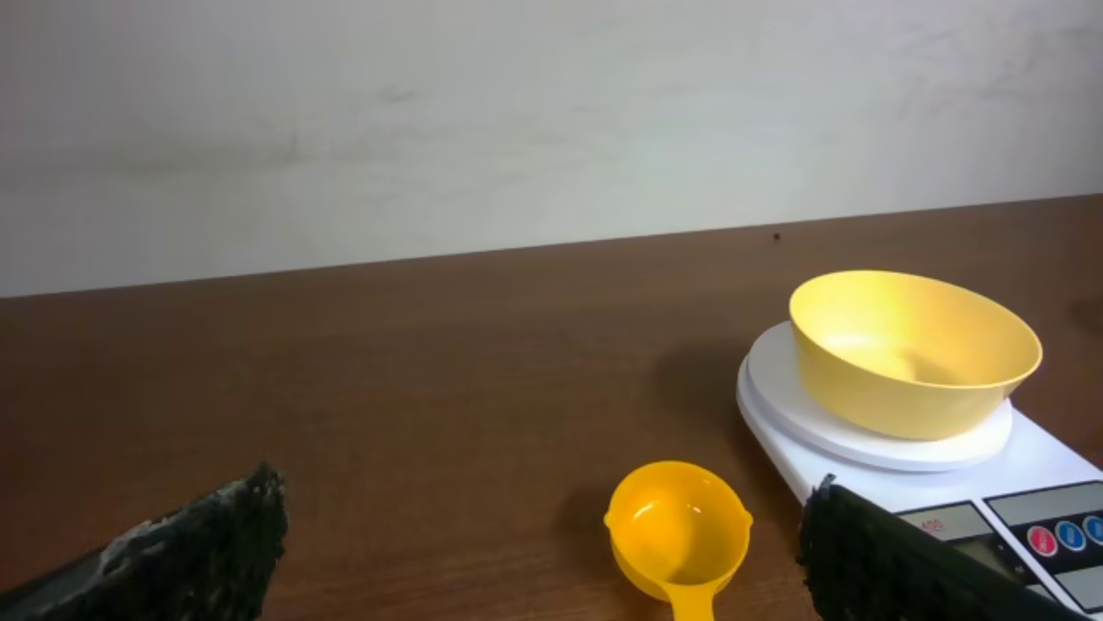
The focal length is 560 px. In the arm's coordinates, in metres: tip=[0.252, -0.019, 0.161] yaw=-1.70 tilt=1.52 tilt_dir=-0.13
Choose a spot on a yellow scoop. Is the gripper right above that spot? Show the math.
Yellow scoop: pixel (676, 518)
Going straight down, the gripper lands: below the image
Gap right in the image: about 0.054 m
Gap up in the image: about 0.128 m
Image right, in the arm's axes = (cos(yaw), sin(yaw)) = (cos(-1.70), sin(-1.70)) = (-0.129, -0.992)
Image up, in the arm's axes = (-sin(yaw), cos(yaw)) = (0.992, -0.129)
Move = gap right * image right + gap up * image up = 0.054 * (-0.129, -0.992) + 0.128 * (0.992, -0.129) = (0.120, -0.070) m
Target = tip + move = (0.252, -0.019) + (0.120, -0.070) = (0.372, -0.089) m
Length of the move = sqrt(0.120^2 + (-0.070)^2) = 0.139 m
Lined up (within 0.02 m)? 0.139 >= 0.02, so no
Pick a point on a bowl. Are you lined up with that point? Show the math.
Bowl: pixel (917, 352)
Going straight down, the gripper lands: below the image
Gap right in the image: about 0.223 m
Gap up in the image: about 0.227 m
Image right, in the arm's axes = (cos(yaw), sin(yaw)) = (cos(-1.70), sin(-1.70)) = (-0.129, -0.992)
Image up, in the arm's axes = (-sin(yaw), cos(yaw)) = (0.992, -0.129)
Move = gap right * image right + gap up * image up = 0.223 * (-0.129, -0.992) + 0.227 * (0.992, -0.129) = (0.196, -0.250) m
Target = tip + move = (0.252, -0.019) + (0.196, -0.250) = (0.448, -0.269) m
Length of the move = sqrt(0.196^2 + (-0.250)^2) = 0.318 m
Lined up (within 0.02 m)? 0.318 >= 0.02, so no
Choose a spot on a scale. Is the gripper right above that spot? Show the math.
Scale: pixel (993, 485)
Going straight down, the gripper lands: below the image
Gap right in the image: about 0.217 m
Gap up in the image: about 0.138 m
Image right, in the arm's axes = (cos(yaw), sin(yaw)) = (cos(-1.70), sin(-1.70)) = (-0.129, -0.992)
Image up, in the arm's axes = (-sin(yaw), cos(yaw)) = (0.992, -0.129)
Move = gap right * image right + gap up * image up = 0.217 * (-0.129, -0.992) + 0.138 * (0.992, -0.129) = (0.109, -0.233) m
Target = tip + move = (0.252, -0.019) + (0.109, -0.233) = (0.361, -0.252) m
Length of the move = sqrt(0.109^2 + (-0.233)^2) = 0.257 m
Lined up (within 0.02 m)? 0.257 >= 0.02, so no
